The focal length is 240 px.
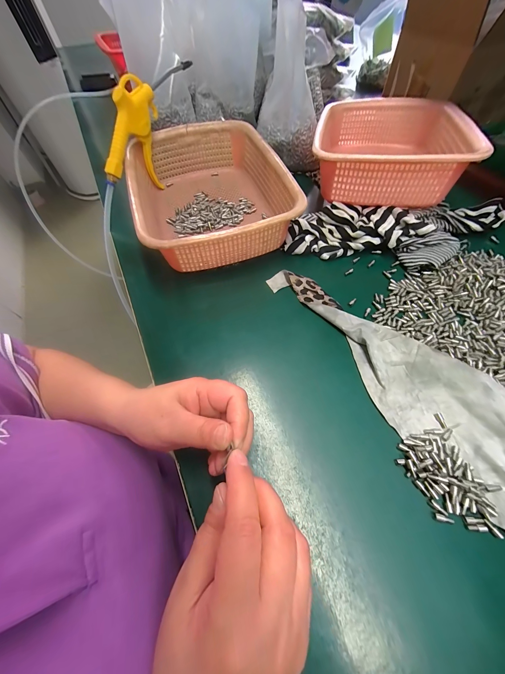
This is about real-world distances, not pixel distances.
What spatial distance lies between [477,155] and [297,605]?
1.508 feet

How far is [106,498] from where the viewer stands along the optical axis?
0.187 metres

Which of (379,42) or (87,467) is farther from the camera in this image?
(379,42)

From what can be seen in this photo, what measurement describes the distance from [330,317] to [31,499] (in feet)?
1.001

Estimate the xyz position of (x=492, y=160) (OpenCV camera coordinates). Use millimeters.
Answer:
(418, -306, 420)

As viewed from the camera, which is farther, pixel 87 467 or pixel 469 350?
pixel 469 350

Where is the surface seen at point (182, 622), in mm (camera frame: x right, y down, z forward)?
(-35, 145, 123)

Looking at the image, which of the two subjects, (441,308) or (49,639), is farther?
(441,308)

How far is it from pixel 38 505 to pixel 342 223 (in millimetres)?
439

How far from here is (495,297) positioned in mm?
298

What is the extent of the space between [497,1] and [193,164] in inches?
21.40

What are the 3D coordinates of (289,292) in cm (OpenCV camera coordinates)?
(5.0, -6.0, 32.8)

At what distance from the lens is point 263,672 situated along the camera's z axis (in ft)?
0.349

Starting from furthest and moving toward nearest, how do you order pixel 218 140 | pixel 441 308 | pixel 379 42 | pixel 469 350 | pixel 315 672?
pixel 379 42, pixel 218 140, pixel 441 308, pixel 469 350, pixel 315 672

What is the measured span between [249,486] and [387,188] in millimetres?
395

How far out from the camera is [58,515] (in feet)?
0.529

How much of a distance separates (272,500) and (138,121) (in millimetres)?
518

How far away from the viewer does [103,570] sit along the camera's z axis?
6.42 inches

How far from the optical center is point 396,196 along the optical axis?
34.1 centimetres

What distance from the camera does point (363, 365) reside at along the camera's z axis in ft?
0.884

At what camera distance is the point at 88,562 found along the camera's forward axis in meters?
0.159

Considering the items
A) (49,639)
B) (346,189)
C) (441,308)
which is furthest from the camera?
(346,189)

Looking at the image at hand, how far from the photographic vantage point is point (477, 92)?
0.454m
